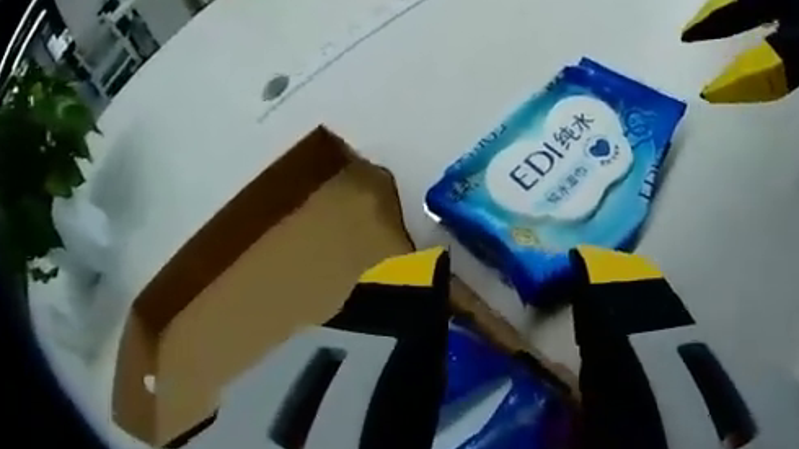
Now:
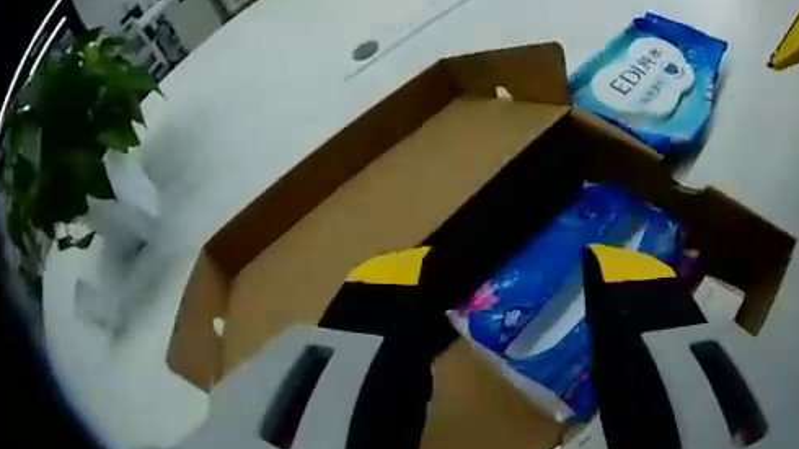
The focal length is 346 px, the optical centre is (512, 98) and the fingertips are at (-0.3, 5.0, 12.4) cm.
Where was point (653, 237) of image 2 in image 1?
[515, 408]
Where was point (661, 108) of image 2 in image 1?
[575, 210]
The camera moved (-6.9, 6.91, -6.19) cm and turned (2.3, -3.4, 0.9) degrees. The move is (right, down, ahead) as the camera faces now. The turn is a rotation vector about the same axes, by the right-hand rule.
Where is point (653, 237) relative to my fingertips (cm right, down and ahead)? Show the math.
Match in image 1: (515, 408)
Lens distortion: too large to triangulate
Depth by eye ≈ 16.8 cm
Right of the camera ≈ 7.8 cm
Down from the camera ≈ 7.7 cm
From the fingertips = (right, down, depth) − fingertips = (7.8, 7.7, 16.8) − (-0.3, 5.0, 12.4) = (8.1, 2.7, 4.4) cm
Between the fingers? no
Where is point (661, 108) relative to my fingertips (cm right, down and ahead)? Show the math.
Match in image 1: (575, 210)
Lens distortion: small
Corrected for the turn = (575, 210) rotated by (-2.3, 3.4, -0.9) degrees = (599, 226)
Parallax in y = 226 − 108 = 118 px
Pixels from centre = 226 − 98 = 128 px
Depth = (focal length × move down − pixels from centre × move ahead) / parallax = (346 × 6.91 − 128 × (-6.19)) / 118 = (2390.86 − (-792.32)) / 118 = 3183.18 / 118 = 27.0 cm
Right of the camera ≈ 12.4 cm
Down from the camera ≈ 0.8 cm
From the fingertips = (right, down, depth) − fingertips = (12.4, 0.8, 27.0) − (-0.3, 5.0, 12.4) = (12.7, -4.2, 14.6) cm
Between the fingers? no
